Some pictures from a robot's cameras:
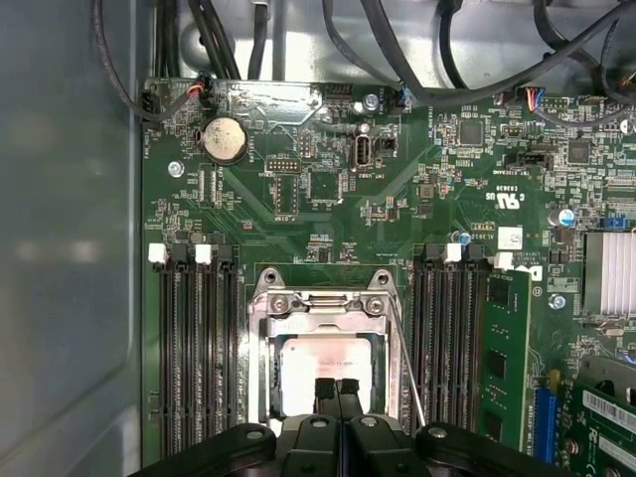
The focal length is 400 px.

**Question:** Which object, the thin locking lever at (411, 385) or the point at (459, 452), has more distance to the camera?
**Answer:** The thin locking lever at (411, 385)

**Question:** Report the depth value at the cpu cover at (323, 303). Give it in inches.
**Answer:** 7.5 in

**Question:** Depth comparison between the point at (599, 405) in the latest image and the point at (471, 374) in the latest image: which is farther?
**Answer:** The point at (471, 374) in the latest image

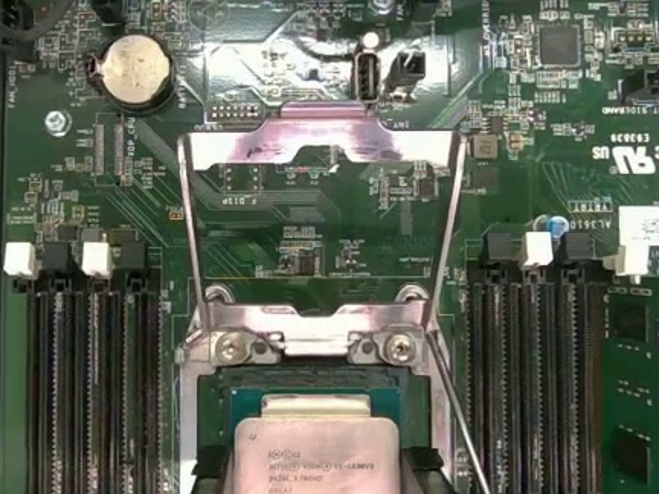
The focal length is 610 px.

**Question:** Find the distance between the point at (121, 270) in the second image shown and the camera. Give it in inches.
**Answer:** 6.2 in

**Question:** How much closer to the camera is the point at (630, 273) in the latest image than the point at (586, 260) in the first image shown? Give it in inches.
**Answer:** 1.7 in

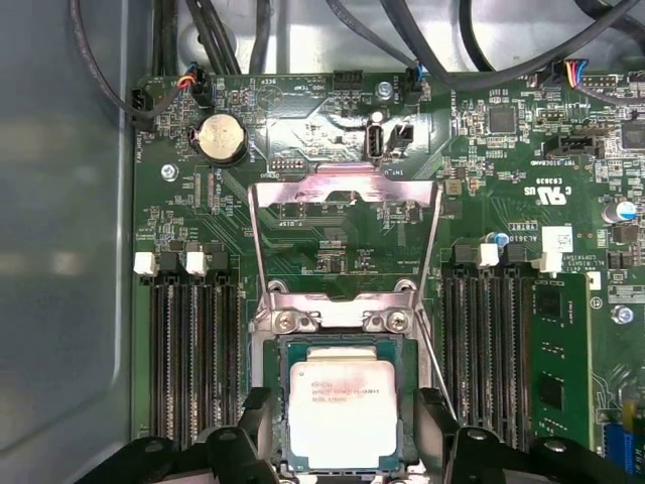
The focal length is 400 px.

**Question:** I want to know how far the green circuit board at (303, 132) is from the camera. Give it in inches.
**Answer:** 6.9 in

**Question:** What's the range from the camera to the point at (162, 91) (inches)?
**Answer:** 6.9 in

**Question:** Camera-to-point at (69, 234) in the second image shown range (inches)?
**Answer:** 6.6 in

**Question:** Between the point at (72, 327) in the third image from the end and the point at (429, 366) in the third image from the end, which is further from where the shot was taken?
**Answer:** The point at (429, 366) in the third image from the end

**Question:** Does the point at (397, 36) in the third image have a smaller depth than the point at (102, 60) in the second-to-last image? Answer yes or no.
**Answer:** No

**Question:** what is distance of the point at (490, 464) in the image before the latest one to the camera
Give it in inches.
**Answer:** 6.8 in

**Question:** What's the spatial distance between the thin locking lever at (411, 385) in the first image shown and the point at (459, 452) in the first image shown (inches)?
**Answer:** 3.9 in

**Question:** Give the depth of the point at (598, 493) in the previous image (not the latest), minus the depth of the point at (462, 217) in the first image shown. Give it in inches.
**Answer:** -1.2 in

